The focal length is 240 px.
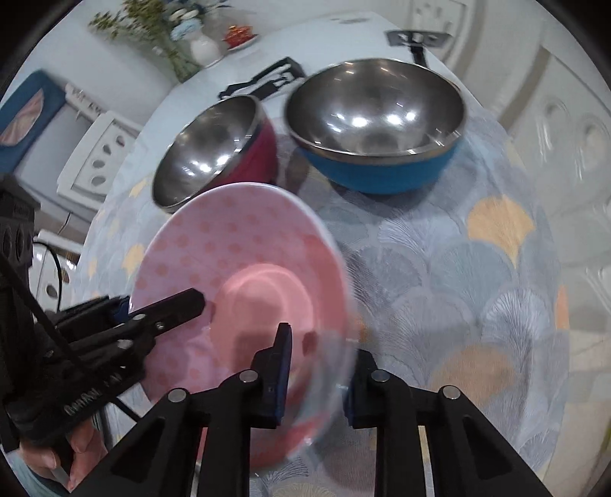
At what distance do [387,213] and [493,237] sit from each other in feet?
0.25

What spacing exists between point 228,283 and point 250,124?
12.9cm

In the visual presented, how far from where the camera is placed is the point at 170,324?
4.47 inches

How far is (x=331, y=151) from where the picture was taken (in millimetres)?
107

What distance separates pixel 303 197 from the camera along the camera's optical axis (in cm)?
17.7

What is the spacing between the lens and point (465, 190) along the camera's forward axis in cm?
13.3

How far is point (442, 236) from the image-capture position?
132mm

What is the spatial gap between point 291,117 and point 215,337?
0.528 feet

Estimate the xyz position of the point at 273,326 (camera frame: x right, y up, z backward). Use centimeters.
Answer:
(-2.2, -3.6, -15.0)

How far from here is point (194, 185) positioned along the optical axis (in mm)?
195

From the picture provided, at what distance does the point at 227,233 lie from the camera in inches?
5.62

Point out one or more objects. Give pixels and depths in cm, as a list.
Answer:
- red bowl (214, 149): 19.3 cm
- blue bowl (378, 115): 14.2 cm
- pink polka-dot plate (229, 245): 15.0 cm

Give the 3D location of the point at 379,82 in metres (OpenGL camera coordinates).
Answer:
(0.054, 0.140, -0.128)

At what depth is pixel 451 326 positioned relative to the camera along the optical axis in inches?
4.55

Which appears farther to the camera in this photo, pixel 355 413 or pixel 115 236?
pixel 115 236

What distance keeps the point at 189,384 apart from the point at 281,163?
19.4 centimetres

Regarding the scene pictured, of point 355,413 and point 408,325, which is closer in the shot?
point 355,413

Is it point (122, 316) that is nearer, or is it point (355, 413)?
point (355, 413)
